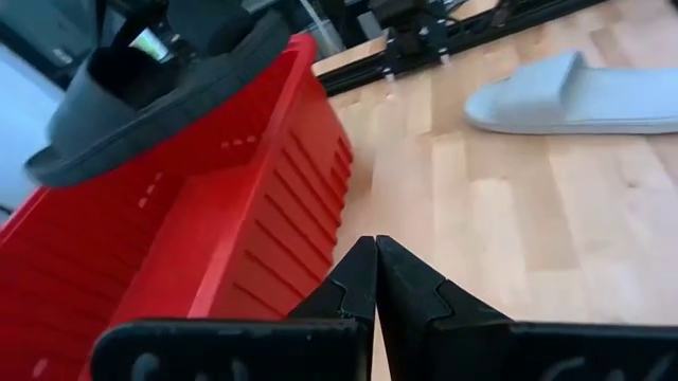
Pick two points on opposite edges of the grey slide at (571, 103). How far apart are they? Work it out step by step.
True span ≈ 10.2 cm
Edges: (571, 51), (571, 132)
Span in the image = 132 - 51 = 81 px
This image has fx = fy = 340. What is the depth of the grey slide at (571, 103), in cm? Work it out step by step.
Distance from the camera = focal length · true span / span in the image = 340 · 10.2 / 81 = 42.8 cm
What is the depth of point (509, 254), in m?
0.369
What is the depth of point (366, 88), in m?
0.714
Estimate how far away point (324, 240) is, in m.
0.457
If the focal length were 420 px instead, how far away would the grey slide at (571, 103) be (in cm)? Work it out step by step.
Distance from the camera = focal length · true span / span in the image = 420 · 10.2 / 81 = 52.9 cm
